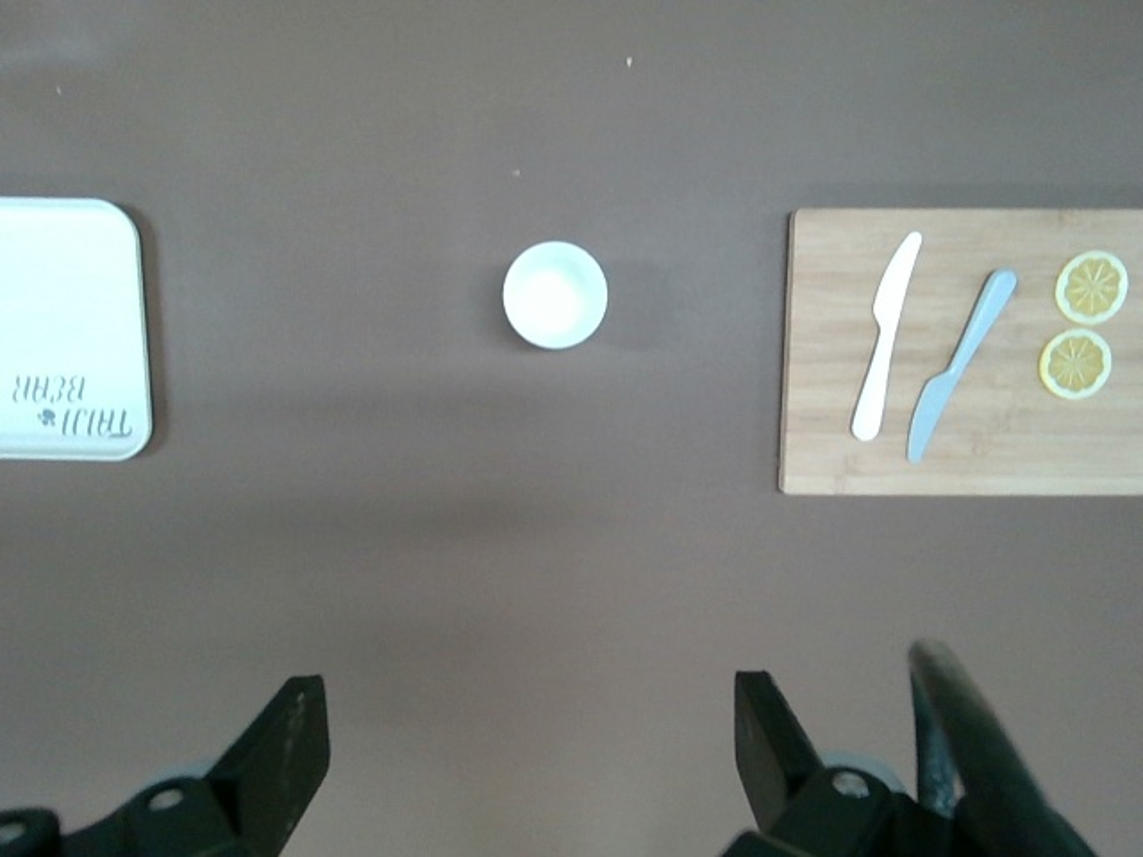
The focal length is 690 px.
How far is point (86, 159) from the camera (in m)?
0.57
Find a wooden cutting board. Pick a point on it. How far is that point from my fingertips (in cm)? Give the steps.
Where the fingertips would meet: pixel (530, 682), depth ≈ 16.4 cm
Wooden cutting board: pixel (1006, 438), depth ≈ 58.7 cm
Ahead = object depth - fingertip depth = 58.7 - 16.4 = 42.3 cm
Right of the fingertips ≈ 37.9 cm
Down from the fingertips ≈ -5.4 cm
Distance = √(ahead² + right² + down²) = √(42.3² + 37.9² + (-5.4)²) = 57.1 cm
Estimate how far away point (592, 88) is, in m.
0.56
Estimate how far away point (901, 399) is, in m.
0.58
